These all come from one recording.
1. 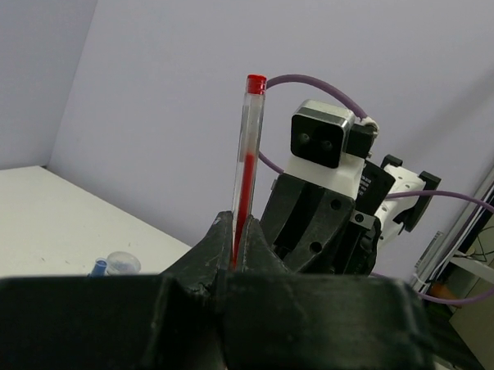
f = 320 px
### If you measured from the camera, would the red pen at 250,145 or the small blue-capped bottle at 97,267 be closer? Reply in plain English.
I'd say the red pen.

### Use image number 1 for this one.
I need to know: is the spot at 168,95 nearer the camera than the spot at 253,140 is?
no

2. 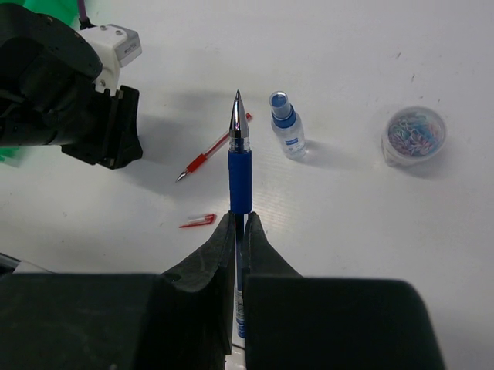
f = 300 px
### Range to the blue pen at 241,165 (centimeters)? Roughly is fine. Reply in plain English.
13 cm or so.

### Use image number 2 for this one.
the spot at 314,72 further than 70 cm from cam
no

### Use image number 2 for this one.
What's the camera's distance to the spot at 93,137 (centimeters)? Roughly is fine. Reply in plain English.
I'd say 33 cm.

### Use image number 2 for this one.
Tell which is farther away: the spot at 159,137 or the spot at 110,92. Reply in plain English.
The spot at 159,137, by depth.

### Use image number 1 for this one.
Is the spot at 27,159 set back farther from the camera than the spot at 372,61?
yes

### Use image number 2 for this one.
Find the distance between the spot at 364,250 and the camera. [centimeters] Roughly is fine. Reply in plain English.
Roughly 35 cm from the viewpoint.

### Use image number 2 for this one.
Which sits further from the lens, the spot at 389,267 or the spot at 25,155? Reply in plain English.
That's the spot at 25,155.

